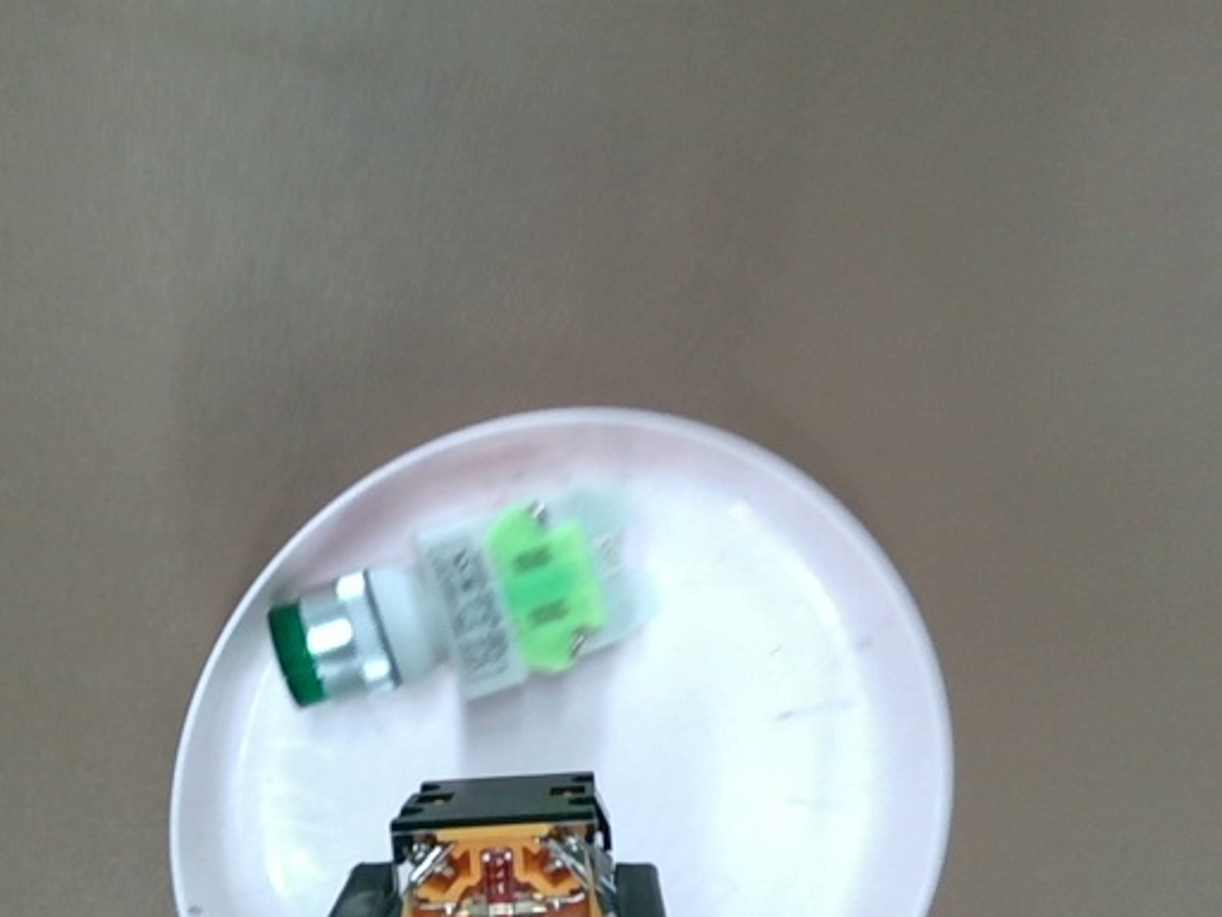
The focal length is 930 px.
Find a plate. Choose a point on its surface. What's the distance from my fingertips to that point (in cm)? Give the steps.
Where the fingertips would meet: at (505, 916), depth ≈ 16.4 cm
Plate: at (764, 734), depth ≈ 23.9 cm
Forward = object depth − fingertip depth = 23.9 − 16.4 = 7.5 cm
Right of the fingertips ≈ 6.2 cm
Down from the fingertips ≈ -1.9 cm
Total distance = √(forward² + right² + down²) = √(7.5² + 6.2² + (-1.9)²) = 9.9 cm
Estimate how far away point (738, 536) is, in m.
0.230
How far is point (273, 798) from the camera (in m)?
0.212
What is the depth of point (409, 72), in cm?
21.1
